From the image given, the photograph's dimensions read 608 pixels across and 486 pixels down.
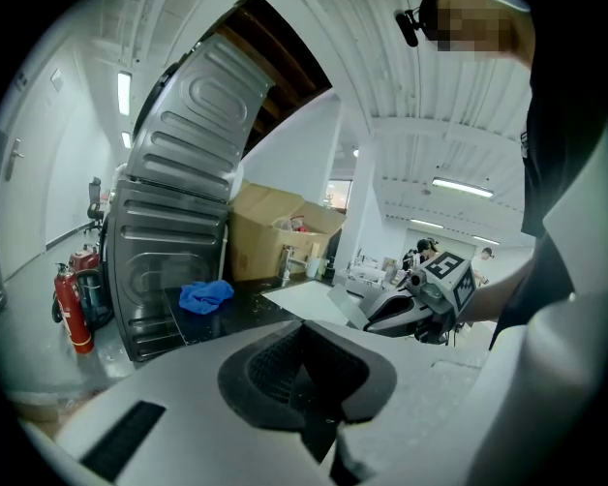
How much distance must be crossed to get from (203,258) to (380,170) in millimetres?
3715

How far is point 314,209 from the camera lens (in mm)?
1259

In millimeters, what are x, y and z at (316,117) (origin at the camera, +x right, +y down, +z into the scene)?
(145, -1500, 1432)

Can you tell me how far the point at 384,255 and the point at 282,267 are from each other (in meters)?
5.41

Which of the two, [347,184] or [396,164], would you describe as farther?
[347,184]

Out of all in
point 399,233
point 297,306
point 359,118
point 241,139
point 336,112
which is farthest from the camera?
point 399,233

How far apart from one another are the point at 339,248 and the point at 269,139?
1.84 meters

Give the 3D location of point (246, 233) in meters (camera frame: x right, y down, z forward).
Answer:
(-0.295, -0.048, 0.718)

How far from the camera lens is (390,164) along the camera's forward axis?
8.406 ft

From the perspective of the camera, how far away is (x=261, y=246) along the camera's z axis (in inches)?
26.55

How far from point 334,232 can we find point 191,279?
964 millimetres

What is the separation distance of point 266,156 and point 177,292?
6.440 feet

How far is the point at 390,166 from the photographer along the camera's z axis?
8.657 ft

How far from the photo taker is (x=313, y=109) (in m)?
1.47

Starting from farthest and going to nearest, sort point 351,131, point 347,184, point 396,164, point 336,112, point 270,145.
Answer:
1. point 347,184
2. point 396,164
3. point 351,131
4. point 270,145
5. point 336,112

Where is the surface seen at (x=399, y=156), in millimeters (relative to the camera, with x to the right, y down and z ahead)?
(1781, -1630, 2223)

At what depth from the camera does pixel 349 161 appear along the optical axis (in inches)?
119.60

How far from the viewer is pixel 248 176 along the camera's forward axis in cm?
192.9

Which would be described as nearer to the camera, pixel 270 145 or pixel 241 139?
pixel 241 139

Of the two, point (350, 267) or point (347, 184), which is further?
point (347, 184)

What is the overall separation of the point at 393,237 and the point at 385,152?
11.704 feet

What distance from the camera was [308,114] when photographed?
1497mm

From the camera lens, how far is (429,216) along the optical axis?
3889mm
